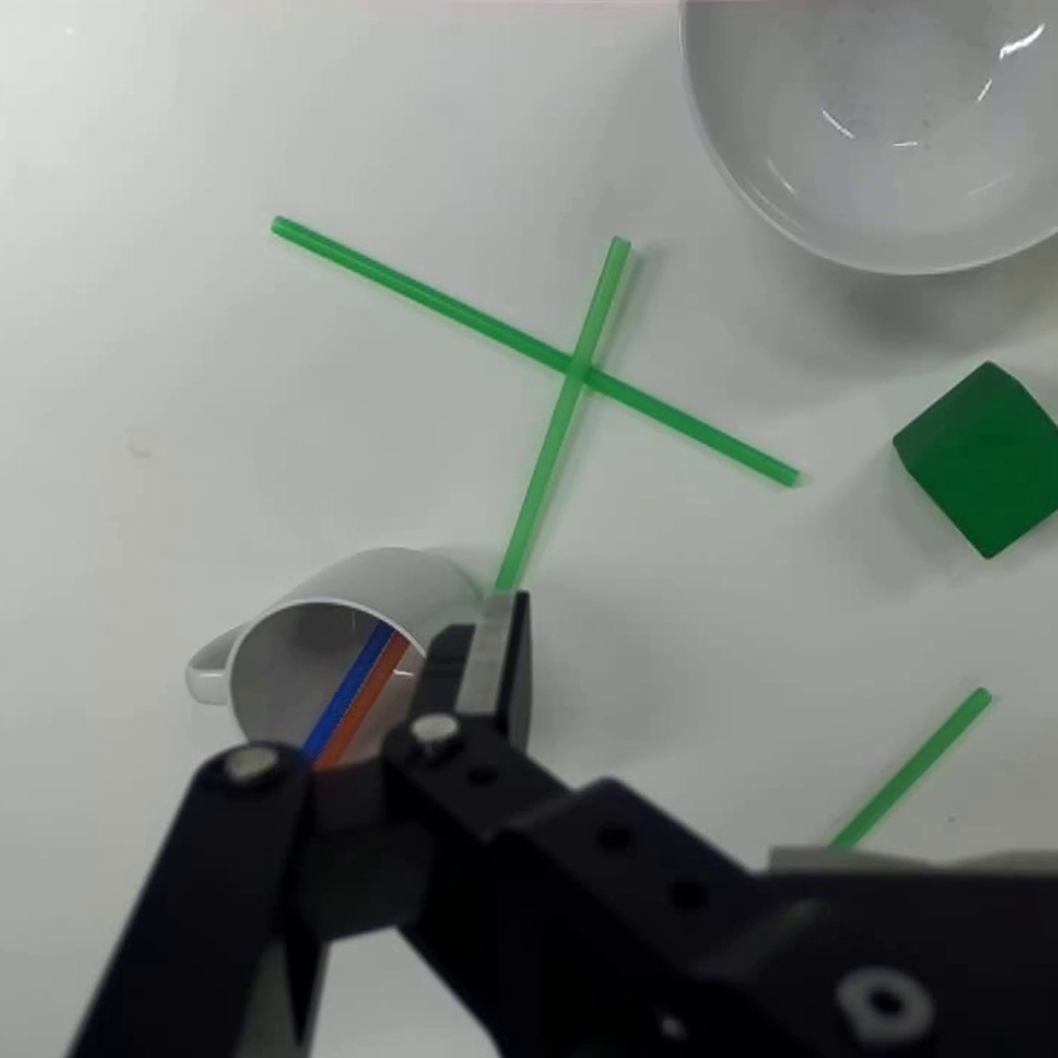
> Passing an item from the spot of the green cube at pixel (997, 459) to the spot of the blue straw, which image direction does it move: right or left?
Left
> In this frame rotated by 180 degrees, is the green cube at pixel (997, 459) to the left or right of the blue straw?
Left
